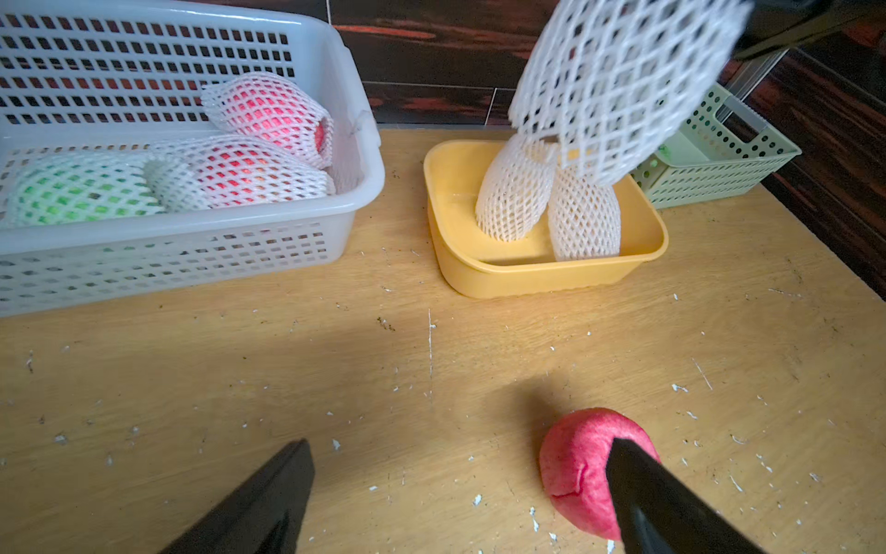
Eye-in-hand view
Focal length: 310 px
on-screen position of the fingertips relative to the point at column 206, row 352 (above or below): Below.
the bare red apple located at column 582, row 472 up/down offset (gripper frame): 0.088 m down.
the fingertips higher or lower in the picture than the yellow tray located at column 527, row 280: Lower.
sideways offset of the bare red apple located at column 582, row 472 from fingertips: 0.075 m to the right.
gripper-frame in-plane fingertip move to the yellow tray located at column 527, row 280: 0.066 m to the right, 0.039 m down.
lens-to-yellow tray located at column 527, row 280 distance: 0.280 m.
